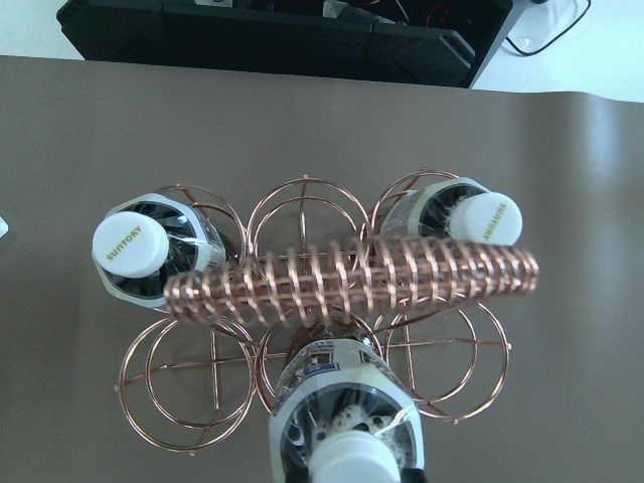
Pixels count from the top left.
The distance between the lens and the rack located at (347, 282) is 5.8 inches.
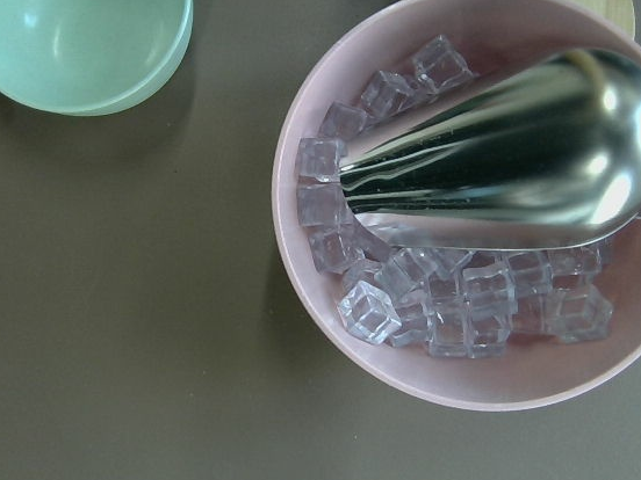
The distance between the lens and the metal scoop located at (510, 155) is 9.6 inches.
